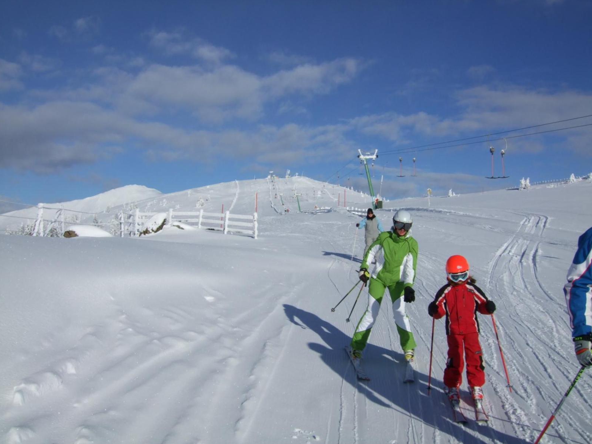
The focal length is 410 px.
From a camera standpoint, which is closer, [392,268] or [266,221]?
[392,268]

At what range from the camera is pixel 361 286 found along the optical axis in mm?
10834

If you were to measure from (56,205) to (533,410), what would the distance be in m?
19.6

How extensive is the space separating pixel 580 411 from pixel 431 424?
1478 mm

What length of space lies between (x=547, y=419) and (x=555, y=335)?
3.13 meters

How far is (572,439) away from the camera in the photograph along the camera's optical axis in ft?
11.5

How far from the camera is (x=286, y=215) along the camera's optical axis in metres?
46.0

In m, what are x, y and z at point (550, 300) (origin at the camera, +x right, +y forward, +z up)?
(5.43, 8.82, -1.68)

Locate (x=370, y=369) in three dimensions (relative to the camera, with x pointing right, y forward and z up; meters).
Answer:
(0.93, 5.17, -1.84)

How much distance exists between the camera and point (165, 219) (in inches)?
862

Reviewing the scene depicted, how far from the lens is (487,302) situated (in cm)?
417

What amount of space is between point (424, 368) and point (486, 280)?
7112 mm

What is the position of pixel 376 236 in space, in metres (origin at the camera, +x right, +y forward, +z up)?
(2.58, 13.24, -0.46)

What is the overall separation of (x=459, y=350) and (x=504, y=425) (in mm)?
759

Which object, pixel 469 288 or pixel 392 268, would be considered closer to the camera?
pixel 469 288

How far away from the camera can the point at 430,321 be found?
7318 millimetres

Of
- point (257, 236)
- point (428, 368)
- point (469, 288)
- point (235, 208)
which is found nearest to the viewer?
point (469, 288)

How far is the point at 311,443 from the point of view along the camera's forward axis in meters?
3.52

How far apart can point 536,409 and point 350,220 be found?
29493 mm

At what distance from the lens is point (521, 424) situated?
3.79 meters

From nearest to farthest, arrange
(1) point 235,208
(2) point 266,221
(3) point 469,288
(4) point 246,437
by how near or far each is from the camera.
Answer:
(4) point 246,437
(3) point 469,288
(2) point 266,221
(1) point 235,208

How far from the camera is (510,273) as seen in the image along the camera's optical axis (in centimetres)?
1214

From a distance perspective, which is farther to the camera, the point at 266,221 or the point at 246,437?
the point at 266,221
